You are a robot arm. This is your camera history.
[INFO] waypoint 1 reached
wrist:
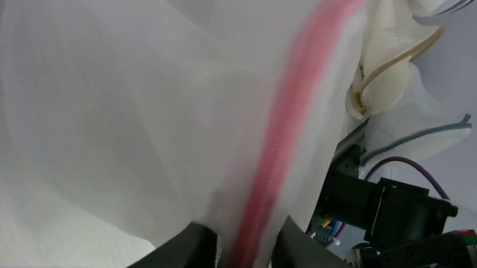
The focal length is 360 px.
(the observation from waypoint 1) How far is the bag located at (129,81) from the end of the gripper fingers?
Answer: Roughly 9.5 cm.
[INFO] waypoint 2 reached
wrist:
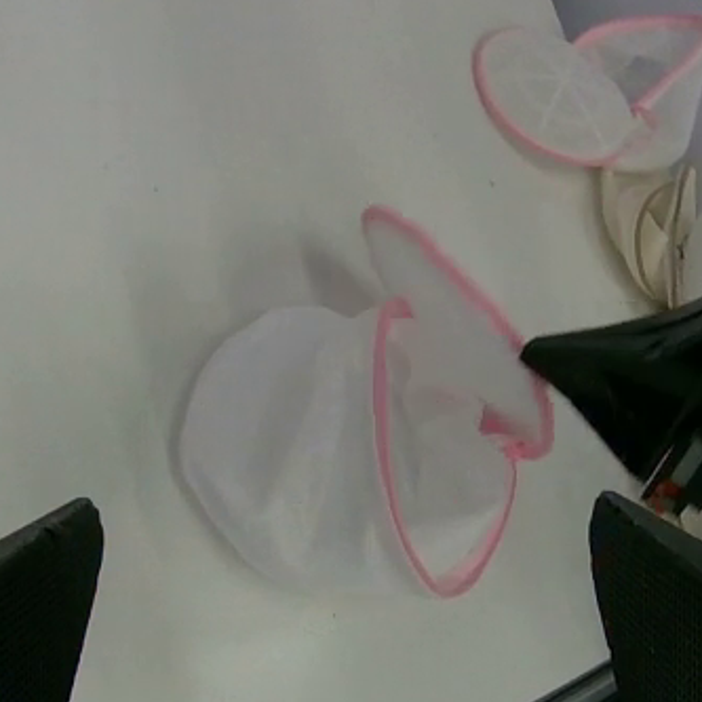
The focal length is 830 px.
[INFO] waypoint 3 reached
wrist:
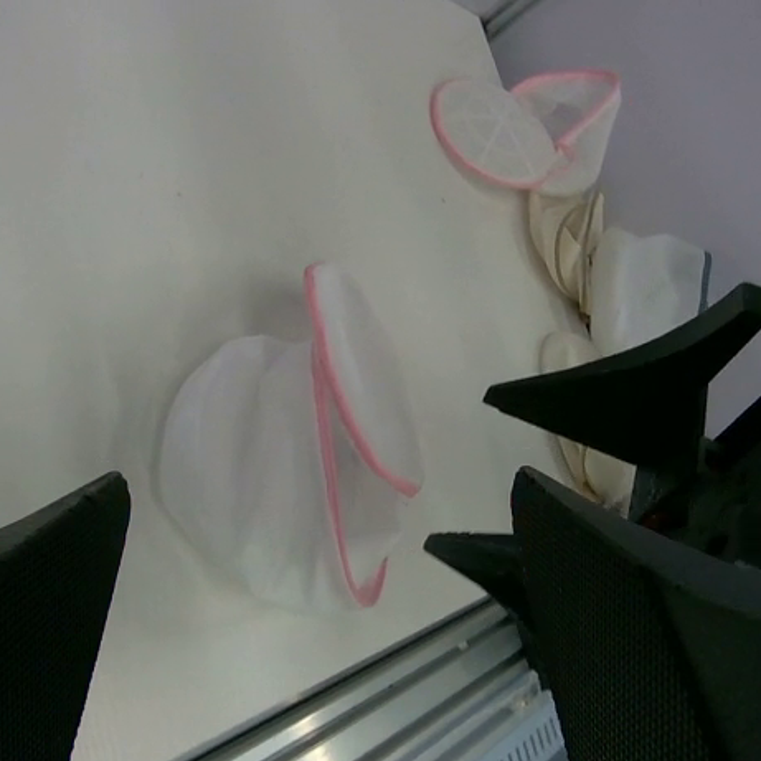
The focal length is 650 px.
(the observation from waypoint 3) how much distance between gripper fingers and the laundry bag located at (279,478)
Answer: Around 20.6 cm, I'd say.
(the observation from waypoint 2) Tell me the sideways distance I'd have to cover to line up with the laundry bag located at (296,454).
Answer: It comes to 2.1 cm to the left.
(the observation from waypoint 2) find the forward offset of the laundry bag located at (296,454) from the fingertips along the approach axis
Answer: 14.2 cm ahead.
